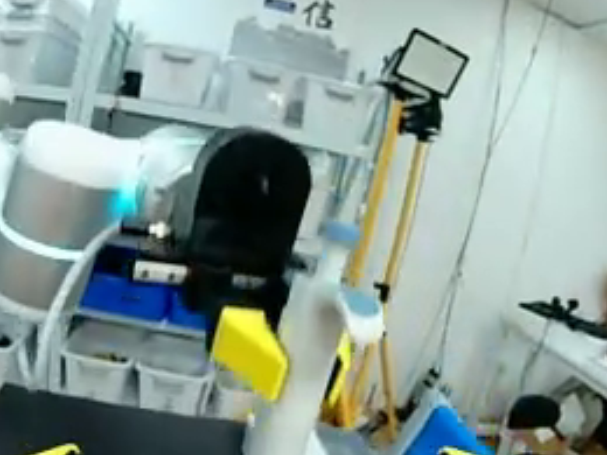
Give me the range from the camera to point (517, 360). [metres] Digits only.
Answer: 2.86
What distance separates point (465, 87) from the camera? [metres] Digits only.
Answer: 2.60
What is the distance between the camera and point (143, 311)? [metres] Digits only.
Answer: 1.83
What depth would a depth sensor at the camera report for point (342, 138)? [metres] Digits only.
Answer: 1.95
